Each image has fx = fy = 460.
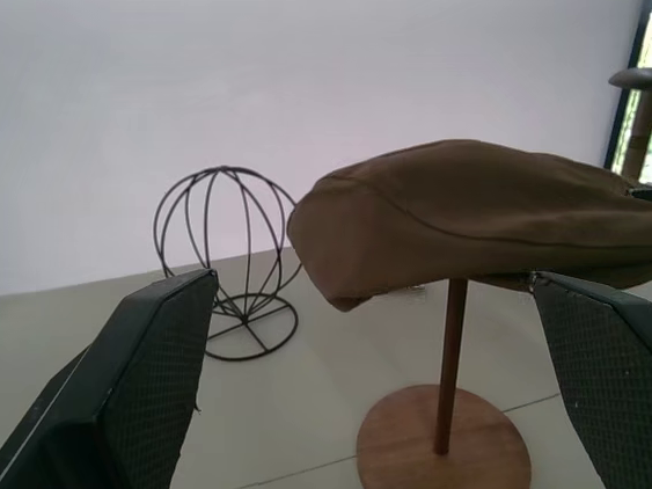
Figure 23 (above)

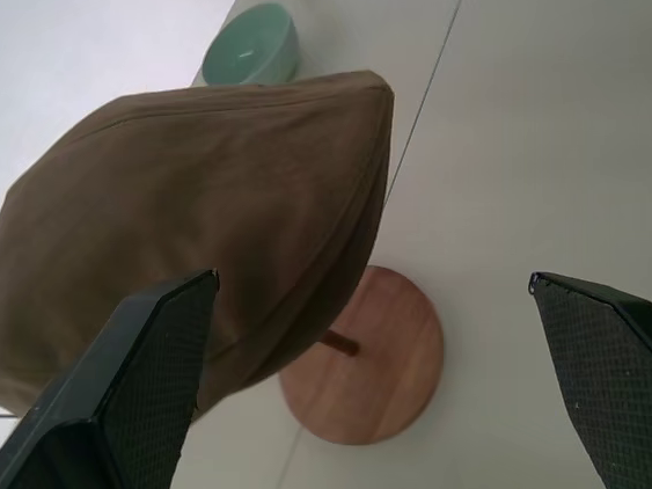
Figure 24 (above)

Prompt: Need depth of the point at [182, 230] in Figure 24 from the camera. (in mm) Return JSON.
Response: {"result_mm": 134}

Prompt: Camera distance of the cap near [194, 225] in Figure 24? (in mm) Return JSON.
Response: {"result_mm": 133}

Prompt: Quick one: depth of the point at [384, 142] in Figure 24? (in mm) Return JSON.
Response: {"result_mm": 140}

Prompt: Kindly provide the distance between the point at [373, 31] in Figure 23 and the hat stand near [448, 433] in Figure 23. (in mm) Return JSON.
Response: {"result_mm": 603}

